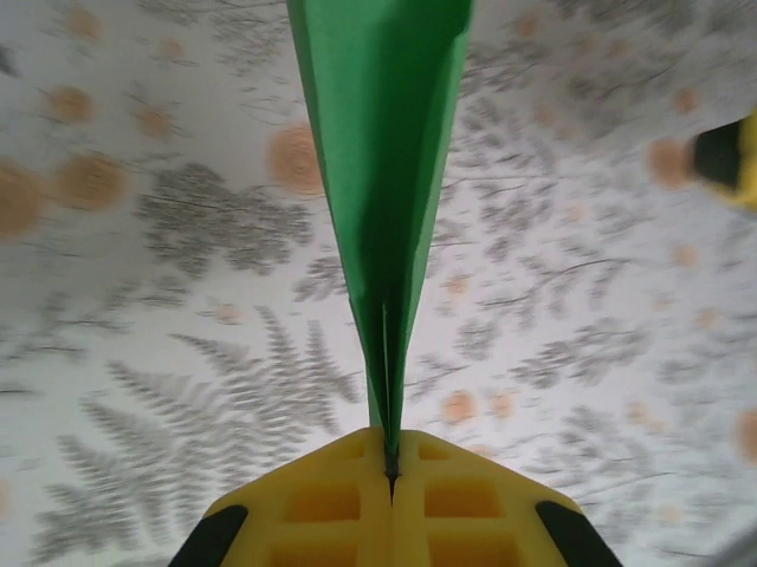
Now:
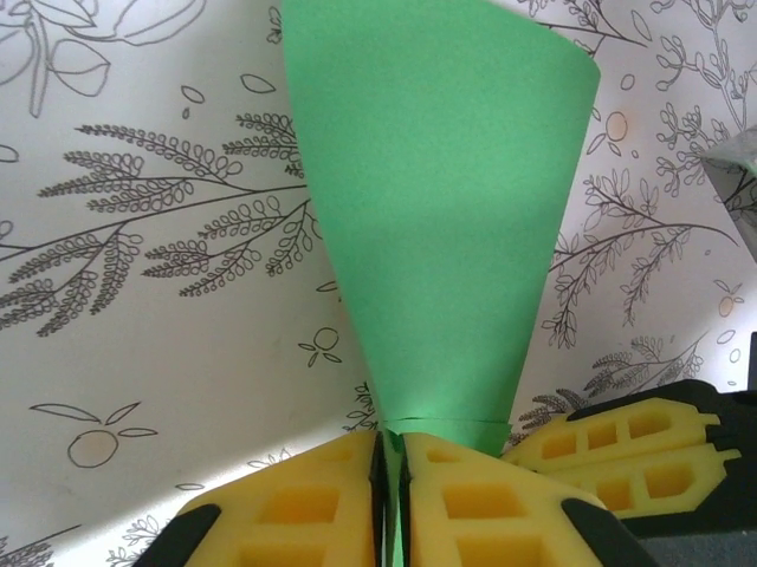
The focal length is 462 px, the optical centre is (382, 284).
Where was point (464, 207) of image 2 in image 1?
[499, 251]
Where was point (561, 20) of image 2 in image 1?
[535, 174]
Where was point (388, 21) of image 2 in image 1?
[463, 184]
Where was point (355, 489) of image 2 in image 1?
on the gripper
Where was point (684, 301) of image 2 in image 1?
[630, 300]
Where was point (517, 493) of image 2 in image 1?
on the gripper
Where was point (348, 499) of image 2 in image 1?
on the gripper
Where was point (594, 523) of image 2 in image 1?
on the gripper
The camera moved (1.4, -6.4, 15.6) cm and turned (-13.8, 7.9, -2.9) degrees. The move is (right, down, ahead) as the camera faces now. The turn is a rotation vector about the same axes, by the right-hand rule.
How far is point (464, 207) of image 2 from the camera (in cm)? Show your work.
In image 1: (499, 251)
Lens distortion: small
Corrected for the turn = (499, 251) rotated by (13.8, -7.9, 2.9) degrees = (441, 142)
Parallax in y = 142 - 207 = -65 px
Pixels from centre = 142 - 284 = -142 px
Depth = (focal length * move down - pixels from centre * move ahead) / parallax = (462 * (-6.4) - (-142) * 15.6) / (-65) = (-2956.8 - (-2215.2)) / (-65) = -741.6 / (-65) = 11.4 cm
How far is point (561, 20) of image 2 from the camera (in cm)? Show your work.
In image 1: (535, 174)
Lens distortion: small
Corrected for the turn = (535, 174) rotated by (13.8, -7.9, 2.9) degrees = (485, 61)
Parallax in x = 485 - 561 = -76 px
Pixels from centre = 485 - 382 = 103 px
Depth = (focal length * move right - pixels from centre * move ahead) / parallax = (462 * 1.4 - 103 * 15.6) / (-76) = (646.8 - 1606.8) / (-76) = -960 / (-76) = 12.6 cm
